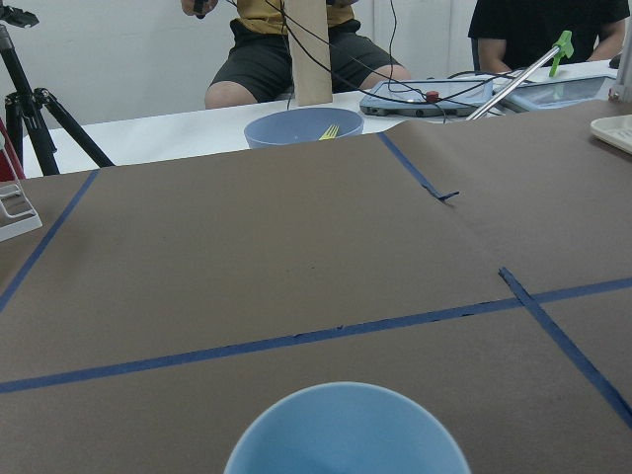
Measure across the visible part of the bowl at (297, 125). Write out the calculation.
True span ≈ 19.7 cm
Opposite edges: (244, 132), (361, 117)
Apparent span = √((361 - 244)² + (132 - 117)²) = 118 px
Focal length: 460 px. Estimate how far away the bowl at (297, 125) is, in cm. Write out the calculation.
Depth = focal length · true span / apparent span = 460 · 19.7 / 118 = 76.8 cm
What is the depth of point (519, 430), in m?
0.24
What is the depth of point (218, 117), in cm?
119.8
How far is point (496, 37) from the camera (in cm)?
172.6
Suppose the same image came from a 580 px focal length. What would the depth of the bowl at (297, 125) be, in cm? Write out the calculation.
Depth = focal length · true span / apparent span = 580 · 19.7 / 118 = 96.8 cm
